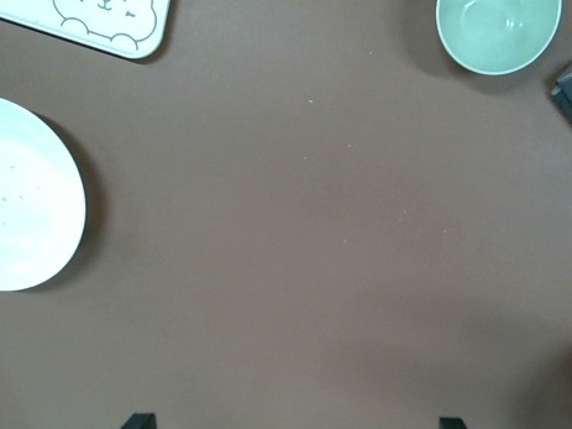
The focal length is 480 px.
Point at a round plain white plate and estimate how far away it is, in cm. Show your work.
Location: (10, 197)
Edge pixels: (9, 101), (9, 289)
Apparent size = 289 - 101 = 188 px
Physical size ≈ 21.9 cm
Distance from the camera = focal length * physical size / apparent size = 480 * 21.9 / 188 = 55.9 cm
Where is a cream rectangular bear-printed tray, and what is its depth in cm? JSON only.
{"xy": [100, 1], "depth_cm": 51.7}
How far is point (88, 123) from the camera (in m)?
0.551
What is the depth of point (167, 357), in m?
0.621
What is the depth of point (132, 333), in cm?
61.4
